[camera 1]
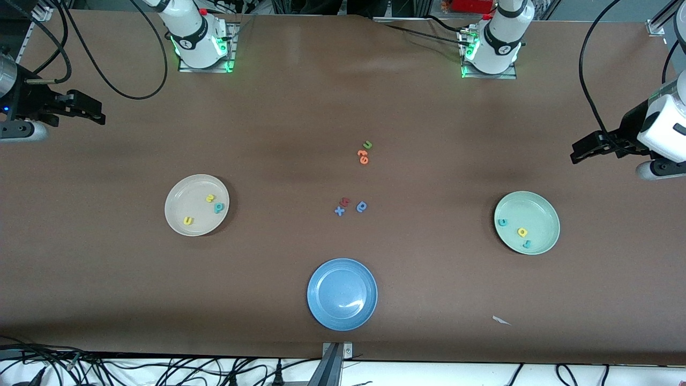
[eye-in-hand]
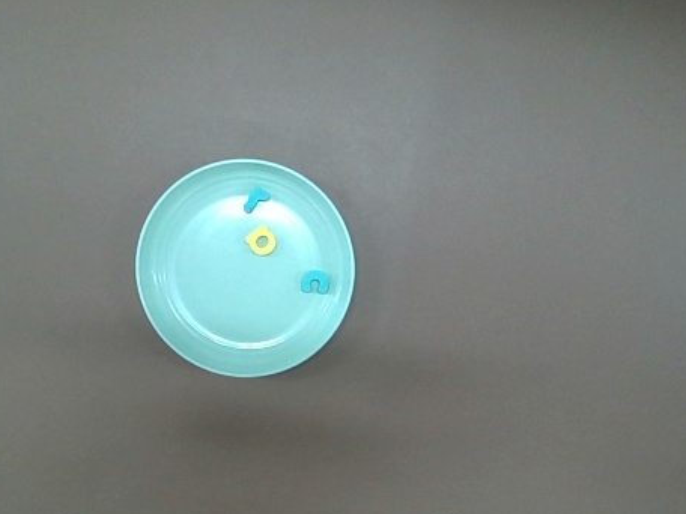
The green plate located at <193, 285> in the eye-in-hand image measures 8 in across.
